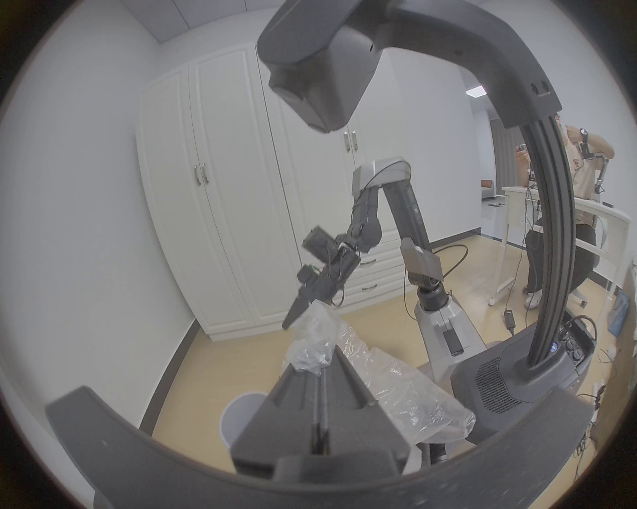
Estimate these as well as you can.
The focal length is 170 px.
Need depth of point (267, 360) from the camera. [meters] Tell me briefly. From where the picture was taken, point (267, 360) is about 0.892 m away.
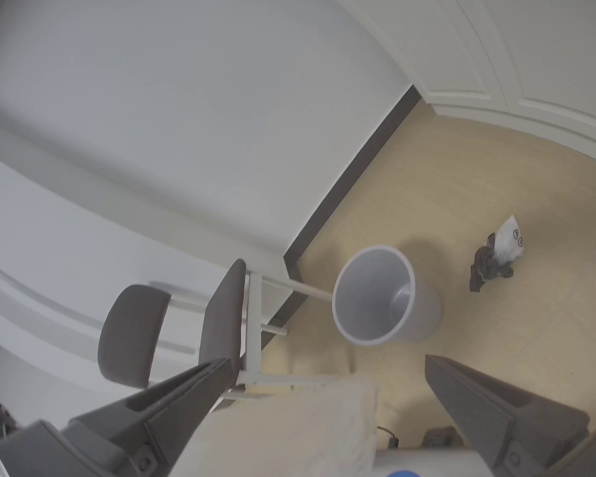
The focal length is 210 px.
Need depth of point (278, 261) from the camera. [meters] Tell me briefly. From where the picture was taken, point (278, 261) is about 1.138 m away.
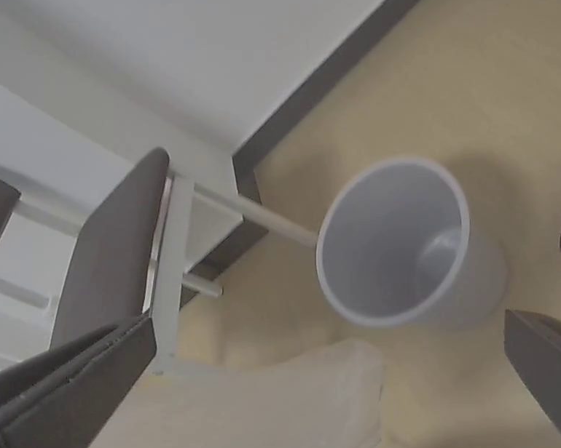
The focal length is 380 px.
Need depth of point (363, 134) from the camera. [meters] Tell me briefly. From where the picture was taken, point (363, 134) is about 0.924 m away.
